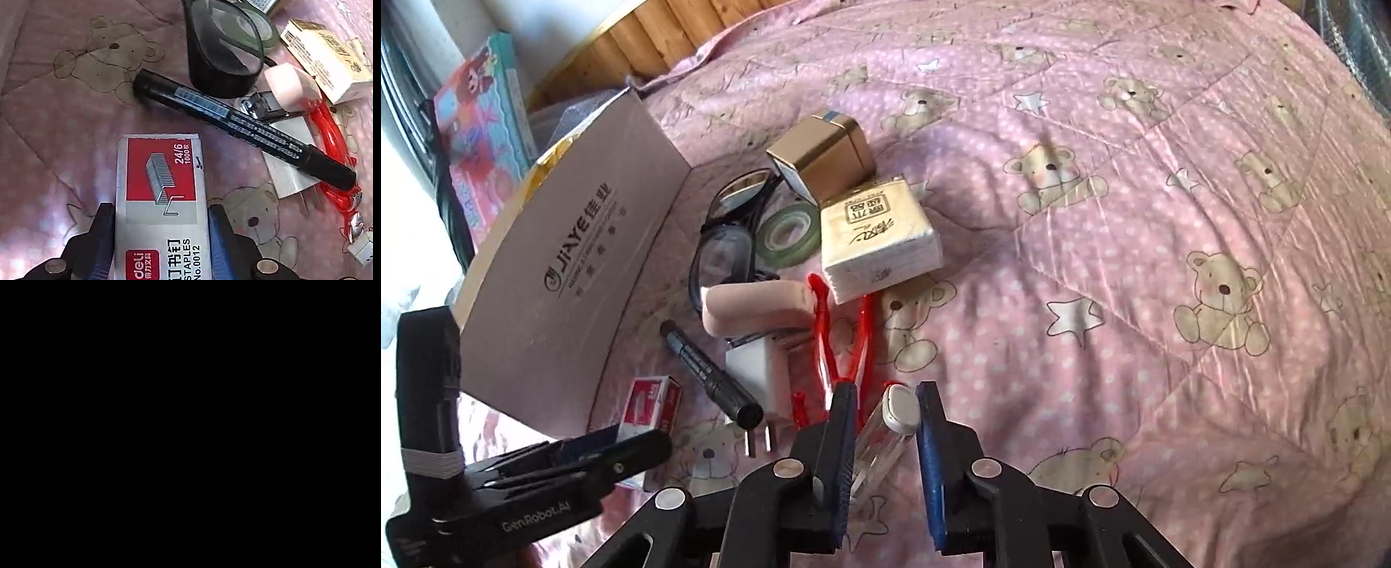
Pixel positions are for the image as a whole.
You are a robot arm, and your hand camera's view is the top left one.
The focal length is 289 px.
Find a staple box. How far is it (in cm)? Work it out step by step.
Pixel: (162, 215)
Endpoints: (115, 217), (207, 214)
Apparent span = √((207 − 115)² + (217 − 214)²) = 92 px
Physical span ≈ 3.8 cm
Distance from the camera = focal length × physical span / apparent span = 289 × 3.8 / 92 = 11.9 cm
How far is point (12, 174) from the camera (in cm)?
12.5
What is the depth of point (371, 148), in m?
0.204
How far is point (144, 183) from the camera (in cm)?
12.2
